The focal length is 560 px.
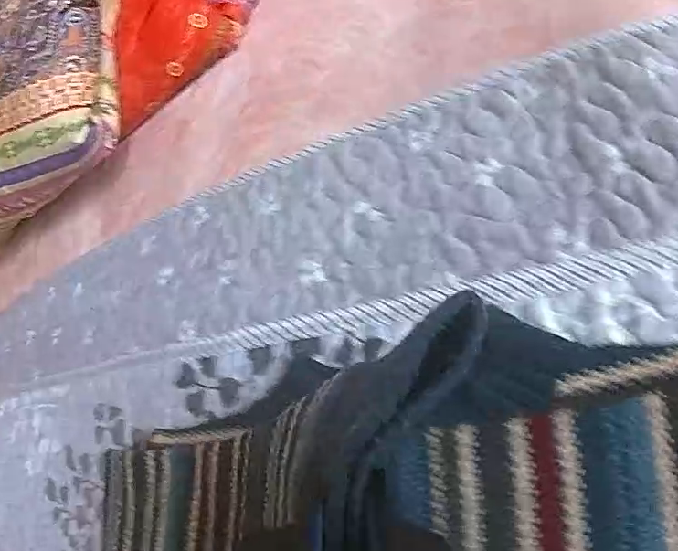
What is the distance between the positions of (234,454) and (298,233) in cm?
17.0

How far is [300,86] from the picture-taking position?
20.16 inches

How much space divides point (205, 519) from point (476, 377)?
218mm

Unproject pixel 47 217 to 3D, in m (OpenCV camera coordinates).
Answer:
(-0.467, -0.106, 0.814)

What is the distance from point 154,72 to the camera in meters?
0.628

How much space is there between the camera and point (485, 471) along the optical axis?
0.828 ft

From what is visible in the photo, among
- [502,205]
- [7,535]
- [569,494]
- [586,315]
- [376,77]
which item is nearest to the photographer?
[569,494]

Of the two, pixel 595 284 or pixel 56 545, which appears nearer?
pixel 595 284

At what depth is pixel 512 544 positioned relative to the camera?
22.9 cm

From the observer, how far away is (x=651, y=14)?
311mm

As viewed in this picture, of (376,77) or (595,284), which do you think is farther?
(376,77)

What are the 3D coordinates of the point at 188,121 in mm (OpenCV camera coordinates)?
(-174, -183, 623)

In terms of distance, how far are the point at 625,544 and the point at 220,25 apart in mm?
653

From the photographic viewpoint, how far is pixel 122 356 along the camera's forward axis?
1.674 ft

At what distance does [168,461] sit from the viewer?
404 mm

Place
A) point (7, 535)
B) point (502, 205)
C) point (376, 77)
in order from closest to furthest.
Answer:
1. point (502, 205)
2. point (376, 77)
3. point (7, 535)

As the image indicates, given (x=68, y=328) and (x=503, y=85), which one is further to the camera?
(x=68, y=328)

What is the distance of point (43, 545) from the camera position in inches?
19.50

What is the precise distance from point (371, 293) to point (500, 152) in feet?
0.407

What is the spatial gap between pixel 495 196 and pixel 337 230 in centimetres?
12.0

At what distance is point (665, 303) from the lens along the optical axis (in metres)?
0.244

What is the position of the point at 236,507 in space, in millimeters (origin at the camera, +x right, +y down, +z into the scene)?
(-69, 153, 345)

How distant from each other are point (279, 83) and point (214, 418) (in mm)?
329
